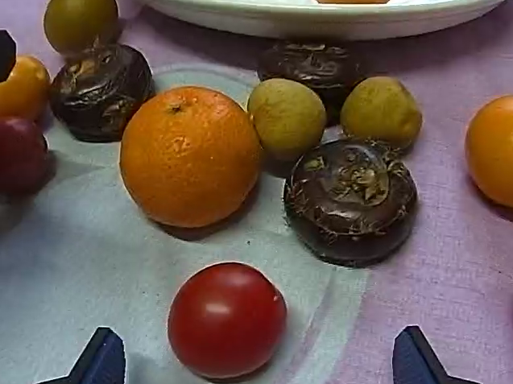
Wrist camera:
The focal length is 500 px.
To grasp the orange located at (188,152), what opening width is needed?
approx. 1.7 in
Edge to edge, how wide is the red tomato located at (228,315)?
approx. 1.1 in
